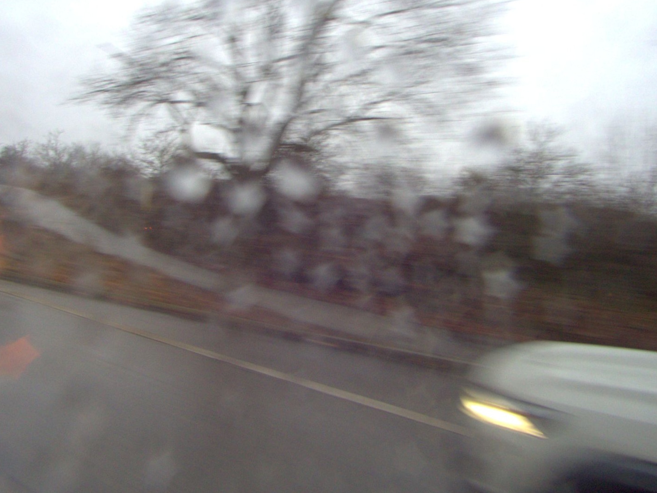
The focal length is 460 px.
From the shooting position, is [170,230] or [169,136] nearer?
[170,230]

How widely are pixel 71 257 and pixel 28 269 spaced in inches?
36.1

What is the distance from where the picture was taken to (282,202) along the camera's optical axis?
1722cm

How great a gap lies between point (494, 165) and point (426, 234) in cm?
310

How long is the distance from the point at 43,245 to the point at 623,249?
14.7 meters

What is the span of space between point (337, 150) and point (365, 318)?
4.78m

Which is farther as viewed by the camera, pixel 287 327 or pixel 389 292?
pixel 389 292

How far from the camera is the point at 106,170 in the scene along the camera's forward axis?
97.6 feet

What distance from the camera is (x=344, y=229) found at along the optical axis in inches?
600

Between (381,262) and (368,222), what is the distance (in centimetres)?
307

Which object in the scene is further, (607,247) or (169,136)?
(169,136)

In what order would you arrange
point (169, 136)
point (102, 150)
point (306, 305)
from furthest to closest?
point (102, 150) → point (169, 136) → point (306, 305)

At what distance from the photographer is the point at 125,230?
53.0 ft

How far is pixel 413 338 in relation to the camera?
895cm

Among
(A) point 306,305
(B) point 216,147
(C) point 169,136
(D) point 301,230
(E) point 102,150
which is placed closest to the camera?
(A) point 306,305

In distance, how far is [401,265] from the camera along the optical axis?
1187 cm

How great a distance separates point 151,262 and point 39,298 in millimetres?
4338

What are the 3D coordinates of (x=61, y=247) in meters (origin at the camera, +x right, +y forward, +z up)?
(-6.80, 11.27, -0.01)

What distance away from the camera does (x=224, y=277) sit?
40.7 feet

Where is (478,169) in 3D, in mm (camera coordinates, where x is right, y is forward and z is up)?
(4319, 13587, 2148)

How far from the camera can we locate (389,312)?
10.9 meters

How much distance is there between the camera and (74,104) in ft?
39.1

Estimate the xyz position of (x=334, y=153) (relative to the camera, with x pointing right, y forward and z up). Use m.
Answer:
(0.17, 15.14, 2.95)
